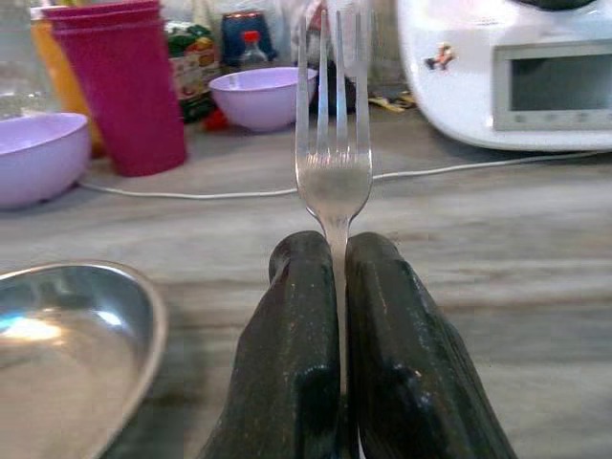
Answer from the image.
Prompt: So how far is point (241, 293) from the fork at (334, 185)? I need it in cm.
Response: ~13.6 centimeters

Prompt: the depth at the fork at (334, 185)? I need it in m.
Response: Roughly 0.123 meters.

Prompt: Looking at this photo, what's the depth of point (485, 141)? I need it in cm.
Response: Estimated at 35.3 centimeters.

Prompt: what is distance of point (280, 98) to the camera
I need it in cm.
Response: Depth: 46.7 centimeters.

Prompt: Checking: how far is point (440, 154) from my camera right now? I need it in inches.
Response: The depth is 15.6 inches.

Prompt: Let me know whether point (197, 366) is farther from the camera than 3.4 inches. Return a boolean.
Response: true

